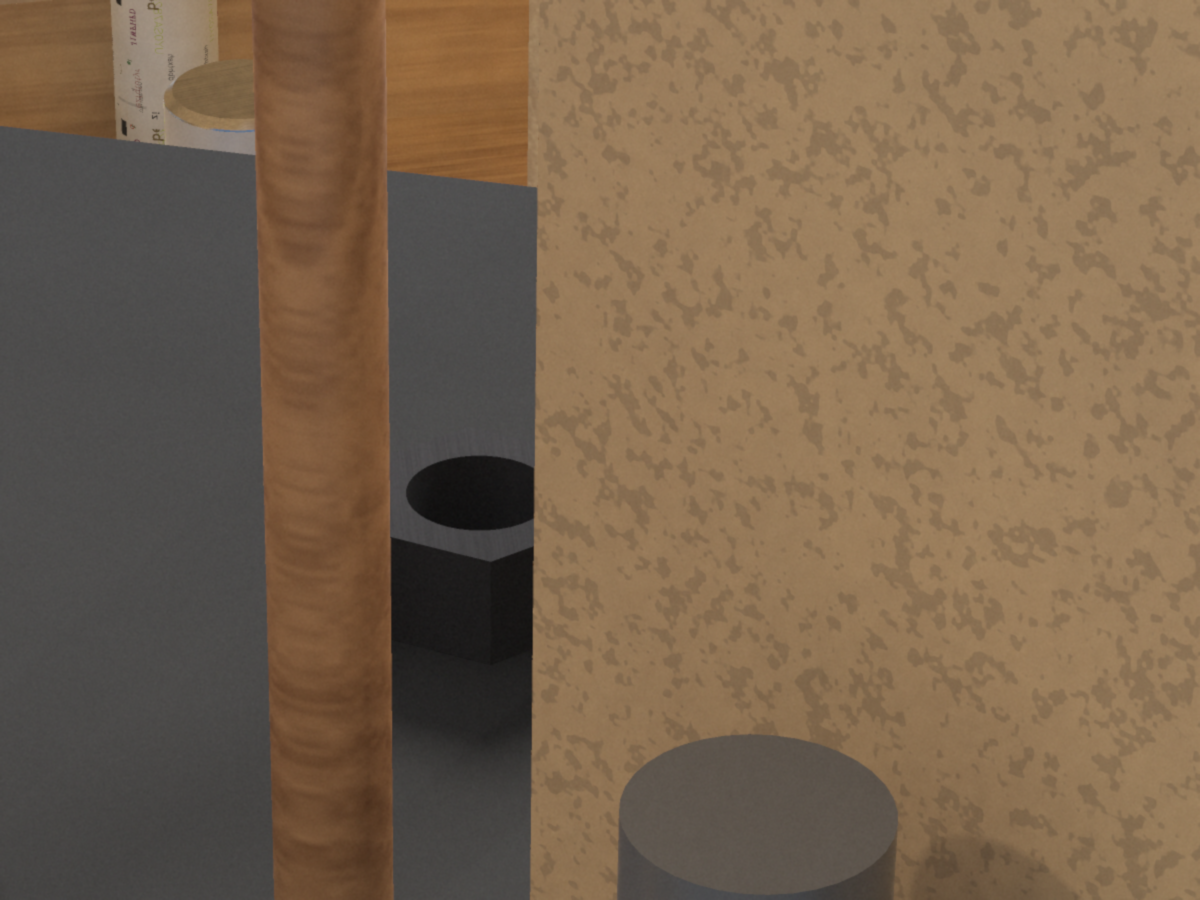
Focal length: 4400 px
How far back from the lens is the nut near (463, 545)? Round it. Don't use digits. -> seventy-two centimetres
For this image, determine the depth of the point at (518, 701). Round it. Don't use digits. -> seventy-two centimetres
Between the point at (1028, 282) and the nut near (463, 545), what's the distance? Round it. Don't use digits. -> twenty-six centimetres
